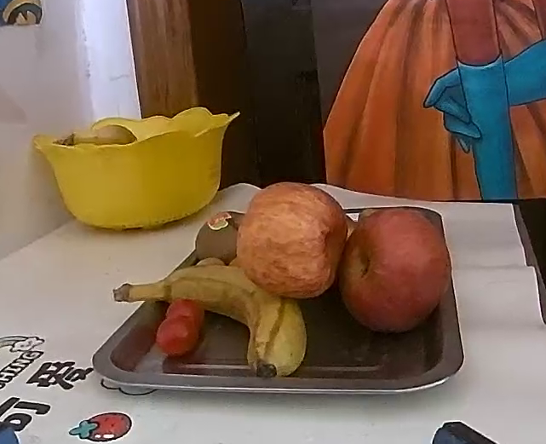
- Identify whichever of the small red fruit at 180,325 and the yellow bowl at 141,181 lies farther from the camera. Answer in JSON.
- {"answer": "yellow bowl"}
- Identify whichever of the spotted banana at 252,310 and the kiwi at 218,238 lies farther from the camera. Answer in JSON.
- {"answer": "kiwi"}
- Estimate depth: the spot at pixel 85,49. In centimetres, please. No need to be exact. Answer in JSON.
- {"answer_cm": 77}
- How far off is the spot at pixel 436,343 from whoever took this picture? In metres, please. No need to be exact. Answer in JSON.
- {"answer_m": 0.34}
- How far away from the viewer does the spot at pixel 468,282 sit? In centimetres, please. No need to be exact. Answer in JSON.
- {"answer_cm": 44}
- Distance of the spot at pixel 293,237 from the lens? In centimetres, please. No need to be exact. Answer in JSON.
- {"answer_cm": 34}
